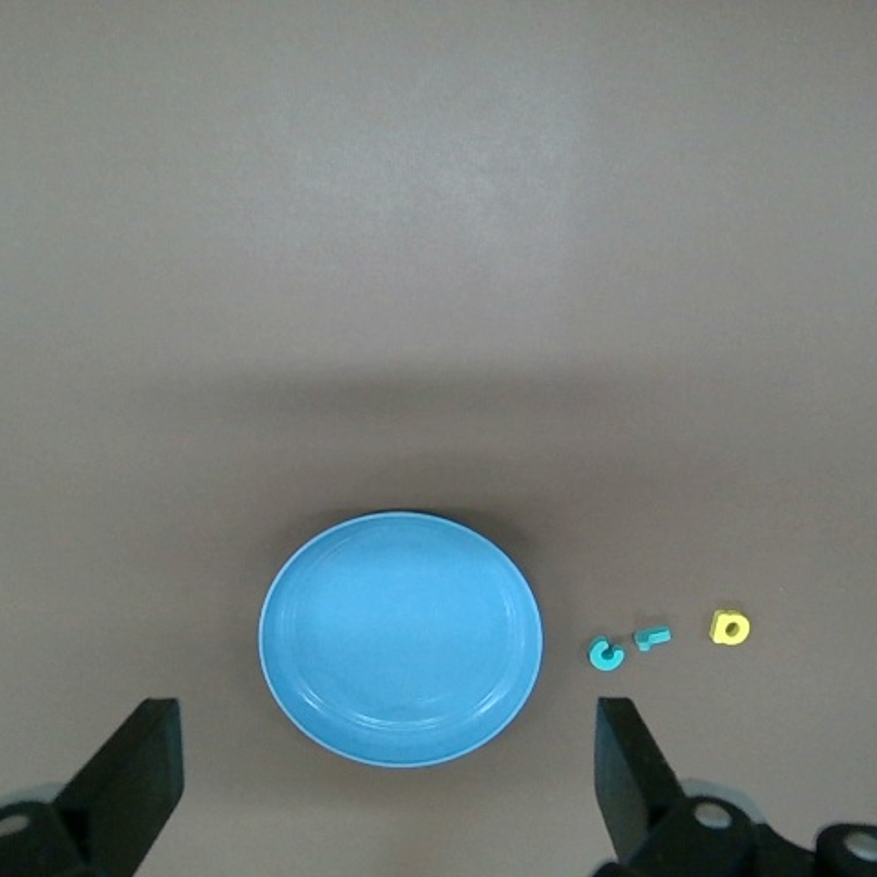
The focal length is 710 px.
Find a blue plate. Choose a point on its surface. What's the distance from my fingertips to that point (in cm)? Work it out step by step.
Where the fingertips would meet: pixel (390, 714), depth ≈ 16.4 cm
Blue plate: pixel (402, 631), depth ≈ 51.3 cm
Ahead = object depth − fingertip depth = 51.3 − 16.4 = 34.9 cm
Right of the fingertips ≈ -1.3 cm
Down from the fingertips ≈ 7.2 cm
Distance = √(ahead² + right² + down²) = √(34.9² + (-1.3)² + 7.2²) = 35.7 cm
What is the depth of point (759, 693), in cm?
53.2
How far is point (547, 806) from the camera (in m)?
0.56
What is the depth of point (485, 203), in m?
0.45
